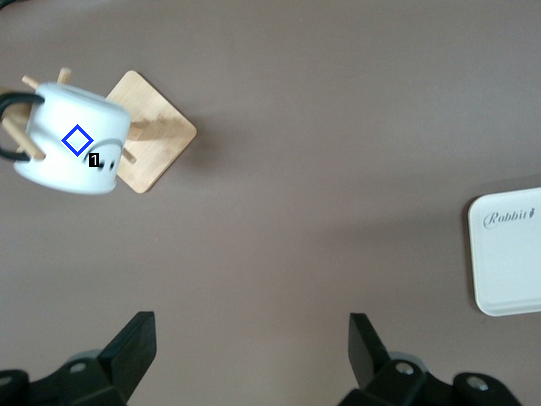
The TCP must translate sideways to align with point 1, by 17.7 centimetres to the left.
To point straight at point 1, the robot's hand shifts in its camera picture up.
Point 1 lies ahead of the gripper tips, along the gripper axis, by 15.5 centimetres.
